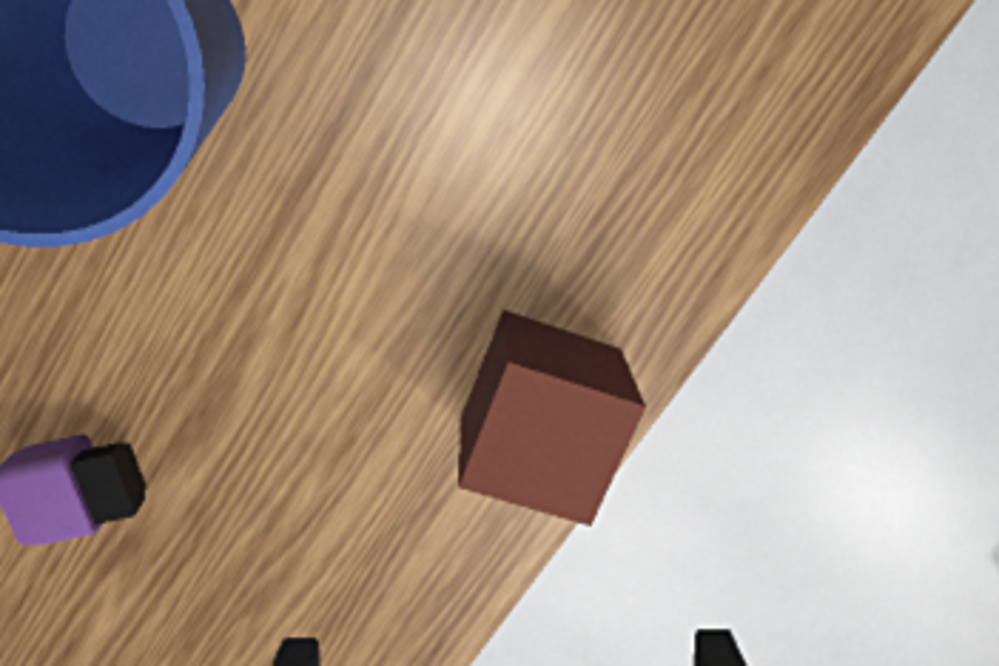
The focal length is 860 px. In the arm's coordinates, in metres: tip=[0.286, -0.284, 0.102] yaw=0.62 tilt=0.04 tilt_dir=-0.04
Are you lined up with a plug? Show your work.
Plug: pixel (66, 488)
Going straight down, the gripper lands at: (492, 401)
Error right in the picture ≈ -0.136 m
Error up in the picture ≈ -0.038 m
Picture right, in the arm's axes = (cos(yaw), sin(yaw)) = (cos(0.62), sin(0.62)) = (0.814, 0.581)
Picture up, in the arm's axes = (-sin(yaw), cos(yaw)) = (-0.581, 0.814)
Move = error right · picture right + error up · picture up = -0.136 · (0.814, 0.581) + (-0.038) · (-0.581, 0.814) = (-0.089, -0.110) m
New position = tip + move = (0.286, -0.284) + (-0.089, -0.110) = (0.197, -0.394) m
Length of the move = √((-0.089)² + (-0.110)²) = 0.141 m
Lined up (within 0.02 m)? 0.141 ≥ 0.02, so no
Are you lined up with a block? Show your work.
Block: pixel (547, 419)
Going straight down, the gripper lands at: (492, 401)
Error right in the picture ≈ 0.016 m
Error up in the picture ≈ -0.007 m
Picture right, in the arm's axes = (cos(yaw), sin(yaw)) = (cos(0.62), sin(0.62)) = (0.814, 0.581)
Picture up, in the arm's axes = (-sin(yaw), cos(yaw)) = (-0.581, 0.814)
Move = error right · picture right + error up · picture up = 0.016 · (0.814, 0.581) + (-0.007) · (-0.581, 0.814) = (0.017, 0.004) m
New position = tip + move = (0.286, -0.284) + (0.017, 0.004) = (0.303, -0.280) m
Length of the move = √(0.017² + 0.004²) = 0.017 m
Lined up (within 0.02 m)? 0.017 < 0.02, so yes
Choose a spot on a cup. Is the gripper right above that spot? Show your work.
Cup: pixel (21, 55)
Going straight down, the gripper lands at: (492, 401)
Error right in the picture ≈ -0.124 m
Error up in the picture ≈ 0.096 m
Picture right, in the arm's axes = (cos(yaw), sin(yaw)) = (cos(0.62), sin(0.62)) = (0.814, 0.581)
Picture up, in the arm's axes = (-sin(yaw), cos(yaw)) = (-0.581, 0.814)
Move = error right · picture right + error up · picture up = -0.124 · (0.814, 0.581) + 0.096 · (-0.581, 0.814) = (-0.157, 0.006) m
New position = tip + move = (0.286, -0.284) + (-0.157, 0.006) = (0.129, -0.278) m
Length of the move = √((-0.157)² + 0.006²) = 0.157 m
Lined up (within 0.02 m)? 0.157 ≥ 0.02, so no
